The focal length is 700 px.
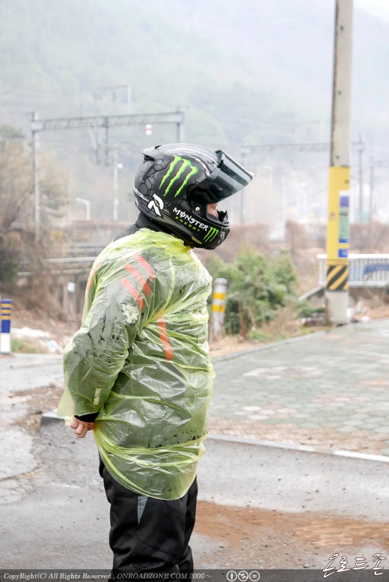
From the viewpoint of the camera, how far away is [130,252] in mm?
2553

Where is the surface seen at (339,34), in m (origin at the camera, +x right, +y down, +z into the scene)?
(2.35, -4.18, 11.38)

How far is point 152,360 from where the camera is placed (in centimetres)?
254

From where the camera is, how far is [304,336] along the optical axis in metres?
11.0

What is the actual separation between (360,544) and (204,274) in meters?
1.86

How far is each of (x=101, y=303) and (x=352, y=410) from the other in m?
4.36

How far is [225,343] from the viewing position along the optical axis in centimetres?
1181

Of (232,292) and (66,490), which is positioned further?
(232,292)

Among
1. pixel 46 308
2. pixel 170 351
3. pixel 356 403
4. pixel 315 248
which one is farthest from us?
pixel 315 248

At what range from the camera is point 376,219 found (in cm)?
4444

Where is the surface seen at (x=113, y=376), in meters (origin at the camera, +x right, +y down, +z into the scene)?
(-0.29, 0.30, 2.47)

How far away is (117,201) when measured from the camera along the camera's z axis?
7344 cm

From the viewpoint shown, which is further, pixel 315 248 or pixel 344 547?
pixel 315 248

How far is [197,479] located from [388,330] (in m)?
7.51

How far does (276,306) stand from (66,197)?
31594 mm

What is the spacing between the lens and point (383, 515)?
4113mm

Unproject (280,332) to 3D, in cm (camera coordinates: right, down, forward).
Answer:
(146, 71, 1188)

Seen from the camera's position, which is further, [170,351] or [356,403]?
[356,403]

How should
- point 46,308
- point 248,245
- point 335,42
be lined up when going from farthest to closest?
point 46,308 → point 248,245 → point 335,42

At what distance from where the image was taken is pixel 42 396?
7035 mm

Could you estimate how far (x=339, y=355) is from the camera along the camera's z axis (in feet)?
30.0

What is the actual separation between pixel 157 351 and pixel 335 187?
378 inches

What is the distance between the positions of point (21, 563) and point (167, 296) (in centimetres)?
179
